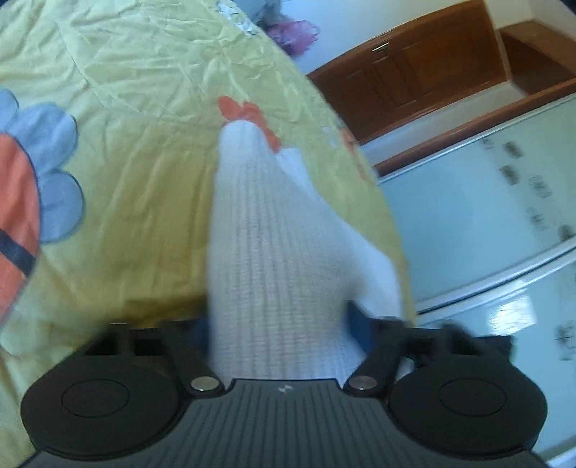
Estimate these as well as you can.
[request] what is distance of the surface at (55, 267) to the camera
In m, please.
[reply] Roughly 0.076 metres
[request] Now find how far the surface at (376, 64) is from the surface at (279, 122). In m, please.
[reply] Roughly 2.140 metres
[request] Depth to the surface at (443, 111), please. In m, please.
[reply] Roughly 2.033 metres
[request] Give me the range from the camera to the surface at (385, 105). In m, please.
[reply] Roughly 2.140 metres
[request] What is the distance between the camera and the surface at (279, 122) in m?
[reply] Roughly 0.319 metres
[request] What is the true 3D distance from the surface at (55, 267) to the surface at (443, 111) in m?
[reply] Roughly 2.822 metres
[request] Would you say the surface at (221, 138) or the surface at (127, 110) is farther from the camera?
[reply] The surface at (221, 138)
